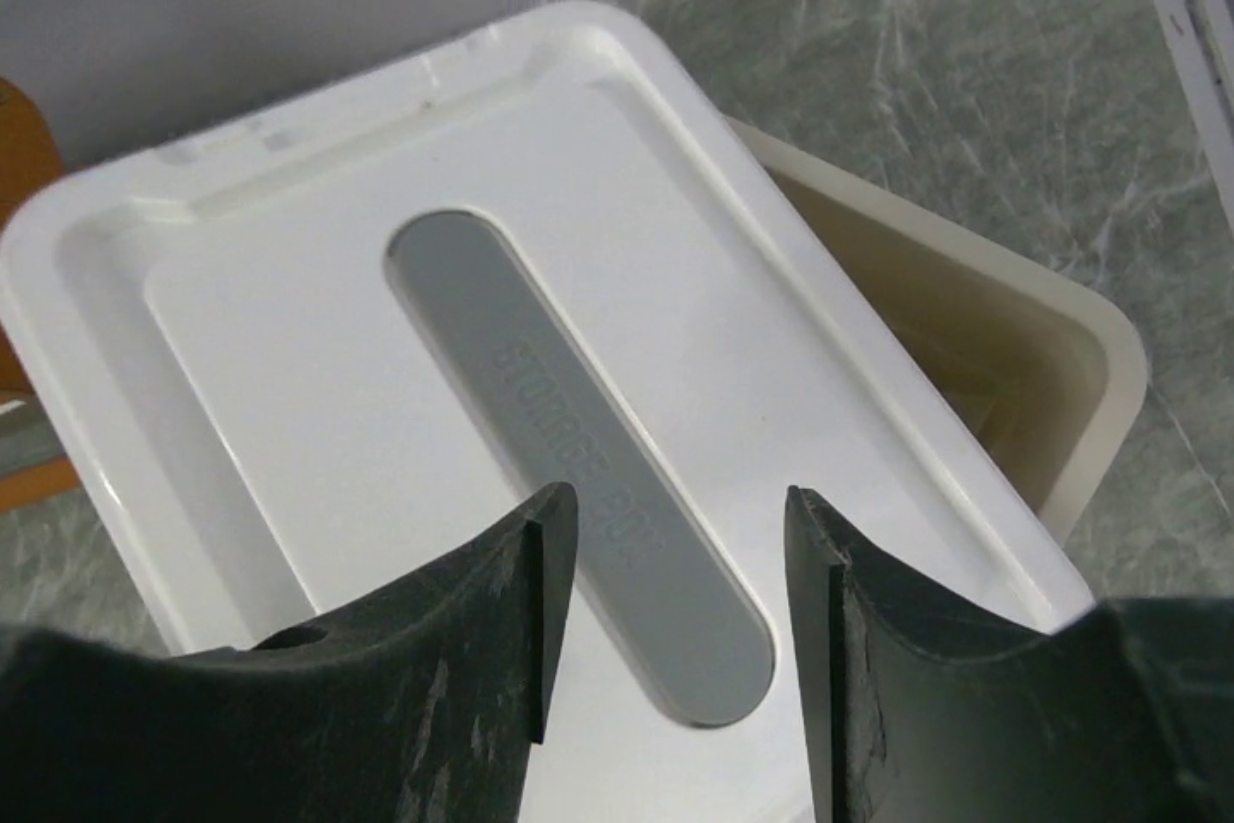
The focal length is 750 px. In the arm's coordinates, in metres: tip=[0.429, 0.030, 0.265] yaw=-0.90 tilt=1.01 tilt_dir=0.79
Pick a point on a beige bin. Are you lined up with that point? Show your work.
Beige bin: at (1020, 343)
Spot straight below the gripper: (723, 502)
Error right in the picture ~ 0.099 m
Error up in the picture ~ 0.061 m
Picture right, in the arm's axes = (cos(yaw), sin(yaw)) = (cos(-0.90), sin(-0.90)) = (0.622, -0.783)
Picture up, in the arm's axes = (-sin(yaw), cos(yaw)) = (0.783, 0.622)
Move = error right * picture right + error up * picture up = 0.099 * (0.622, -0.783) + 0.061 * (0.783, 0.622) = (0.109, -0.040) m
Goal = tip + move = (0.429, 0.030) + (0.109, -0.040) = (0.538, -0.010) m
Length of the move = sqrt(0.109**2 + (-0.040)**2) = 0.116 m
Lined up (within 0.02 m)? 0.116 >= 0.02, so no
